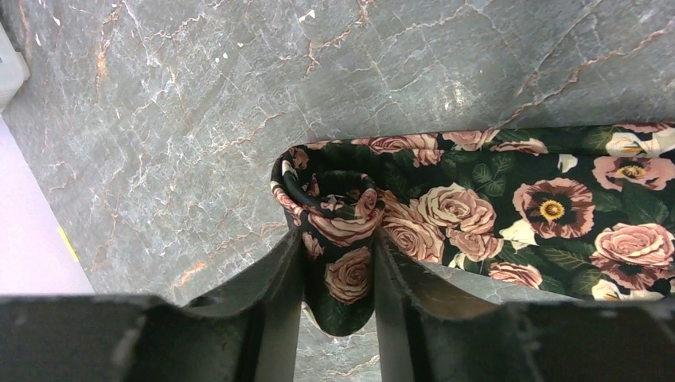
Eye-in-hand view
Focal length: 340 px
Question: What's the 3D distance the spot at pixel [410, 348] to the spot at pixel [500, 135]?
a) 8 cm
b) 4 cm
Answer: a)

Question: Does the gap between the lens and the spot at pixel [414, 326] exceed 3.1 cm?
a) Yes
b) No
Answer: a)

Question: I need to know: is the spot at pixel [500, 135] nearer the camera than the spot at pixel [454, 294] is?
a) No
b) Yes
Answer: a)

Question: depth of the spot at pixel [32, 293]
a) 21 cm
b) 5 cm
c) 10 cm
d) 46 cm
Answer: d)

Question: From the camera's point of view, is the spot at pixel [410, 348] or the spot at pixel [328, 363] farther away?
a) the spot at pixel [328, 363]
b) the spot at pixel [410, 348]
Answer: a)

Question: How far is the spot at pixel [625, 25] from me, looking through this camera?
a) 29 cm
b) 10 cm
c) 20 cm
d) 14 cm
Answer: b)

